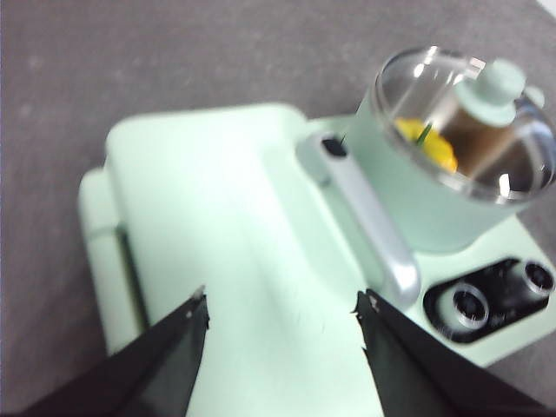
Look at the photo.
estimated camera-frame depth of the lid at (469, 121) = 30.0 cm.
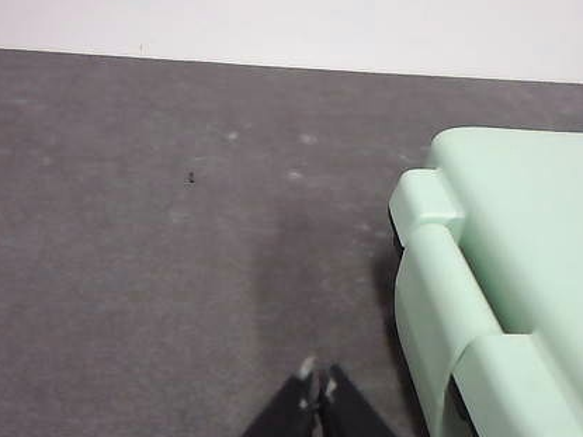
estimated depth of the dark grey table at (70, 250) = 37.1 cm.
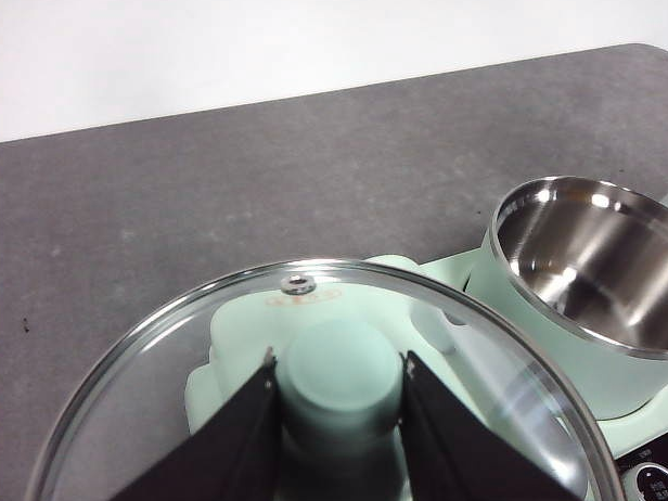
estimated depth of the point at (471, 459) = 7.5 cm.
